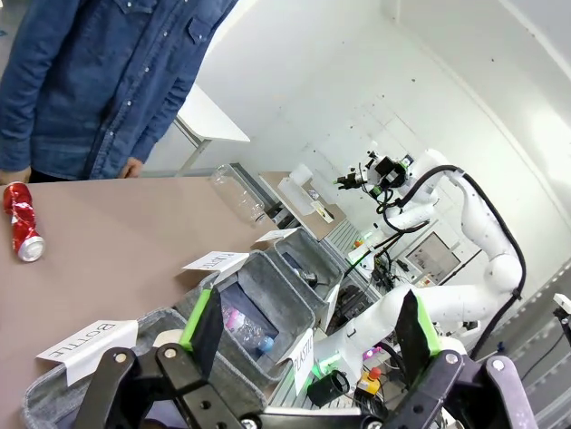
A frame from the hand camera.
Between the surface at (505,207) and the surface at (128,370), the one closer to the camera is the surface at (128,370).
The camera is separated from the surface at (410,89) by 2.64 metres.
The distance from the camera to the surface at (379,105) is 2.74 metres.
The depth of the surface at (379,92) is 2.73 metres.
